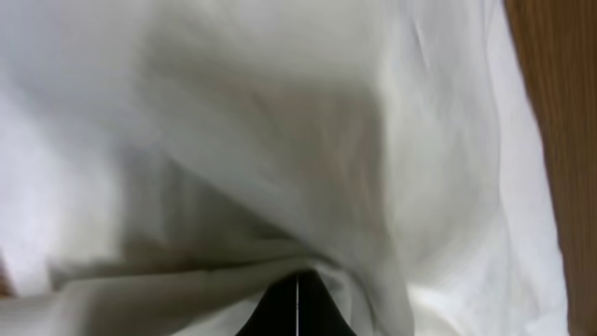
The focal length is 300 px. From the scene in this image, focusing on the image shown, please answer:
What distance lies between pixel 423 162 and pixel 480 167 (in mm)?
28

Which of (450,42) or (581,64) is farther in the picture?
(581,64)

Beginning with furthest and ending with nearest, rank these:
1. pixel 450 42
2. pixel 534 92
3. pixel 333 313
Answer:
1. pixel 534 92
2. pixel 450 42
3. pixel 333 313

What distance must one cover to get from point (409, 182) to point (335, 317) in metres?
0.062

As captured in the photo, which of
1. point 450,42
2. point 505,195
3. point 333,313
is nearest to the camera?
point 333,313

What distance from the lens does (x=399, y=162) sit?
4.07 inches

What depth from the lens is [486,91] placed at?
0.324 feet

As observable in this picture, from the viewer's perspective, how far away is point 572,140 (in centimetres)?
13.4

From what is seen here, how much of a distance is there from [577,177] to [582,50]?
74 mm

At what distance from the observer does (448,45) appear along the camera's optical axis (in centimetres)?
8.7

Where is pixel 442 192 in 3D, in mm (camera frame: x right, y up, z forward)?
(54, -9, 113)

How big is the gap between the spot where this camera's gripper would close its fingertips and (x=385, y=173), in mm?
45

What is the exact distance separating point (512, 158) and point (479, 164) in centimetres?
1.9

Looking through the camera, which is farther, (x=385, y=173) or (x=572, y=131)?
(x=572, y=131)

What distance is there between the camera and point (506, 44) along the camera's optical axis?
0.093m

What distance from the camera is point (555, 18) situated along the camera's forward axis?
9.7 centimetres

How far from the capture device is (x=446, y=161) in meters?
0.108

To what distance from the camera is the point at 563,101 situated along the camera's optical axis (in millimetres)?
118

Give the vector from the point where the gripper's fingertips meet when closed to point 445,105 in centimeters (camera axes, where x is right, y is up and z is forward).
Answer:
(4.8, 5.4, 0.3)

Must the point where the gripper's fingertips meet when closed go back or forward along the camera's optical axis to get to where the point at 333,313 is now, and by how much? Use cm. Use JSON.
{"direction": "back", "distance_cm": 3.2}

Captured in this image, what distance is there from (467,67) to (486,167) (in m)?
0.044

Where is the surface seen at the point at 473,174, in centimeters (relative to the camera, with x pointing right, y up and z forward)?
(6.6, -0.2, 11.5)

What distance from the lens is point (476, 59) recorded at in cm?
9.1

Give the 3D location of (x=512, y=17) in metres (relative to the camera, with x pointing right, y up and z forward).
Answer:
(0.064, 0.045, 0.089)

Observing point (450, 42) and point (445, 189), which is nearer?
point (450, 42)
